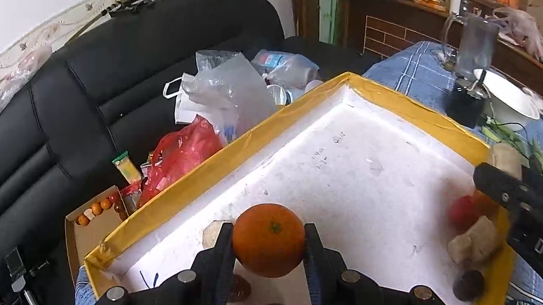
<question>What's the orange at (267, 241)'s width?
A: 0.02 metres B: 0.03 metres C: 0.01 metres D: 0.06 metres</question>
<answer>B</answer>
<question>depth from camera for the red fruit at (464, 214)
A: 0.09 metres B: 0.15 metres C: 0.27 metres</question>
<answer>B</answer>
